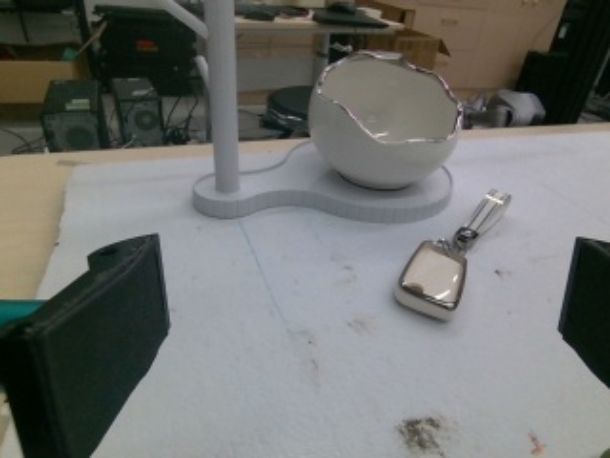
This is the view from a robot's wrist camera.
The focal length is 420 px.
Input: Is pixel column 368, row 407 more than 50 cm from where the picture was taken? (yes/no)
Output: No
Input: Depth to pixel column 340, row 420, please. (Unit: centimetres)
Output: Somewhere near 19.8 cm.
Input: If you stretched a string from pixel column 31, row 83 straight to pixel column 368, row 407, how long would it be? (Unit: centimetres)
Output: Approximately 246.7 cm.
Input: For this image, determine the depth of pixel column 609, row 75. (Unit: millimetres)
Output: Approximately 3175 mm.
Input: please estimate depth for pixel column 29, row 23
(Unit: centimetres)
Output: 249.6 cm, roughly.
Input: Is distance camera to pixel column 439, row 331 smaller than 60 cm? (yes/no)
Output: Yes
